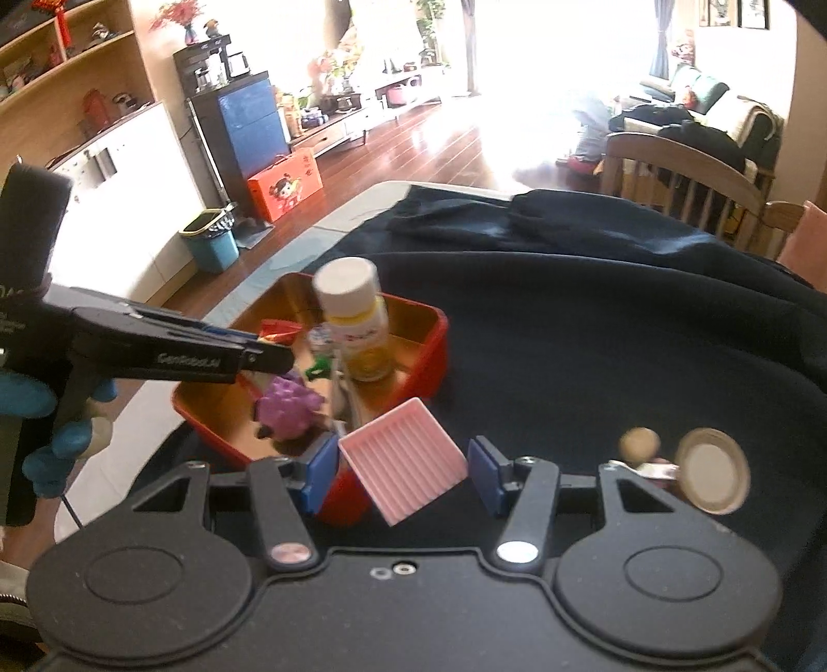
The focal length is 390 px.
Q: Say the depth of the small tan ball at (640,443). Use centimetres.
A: 25.0
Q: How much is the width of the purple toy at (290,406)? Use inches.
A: 1.8
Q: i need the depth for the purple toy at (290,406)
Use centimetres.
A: 28.1
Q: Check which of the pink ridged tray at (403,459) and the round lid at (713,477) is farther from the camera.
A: round lid
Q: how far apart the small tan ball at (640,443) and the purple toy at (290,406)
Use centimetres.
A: 26.9
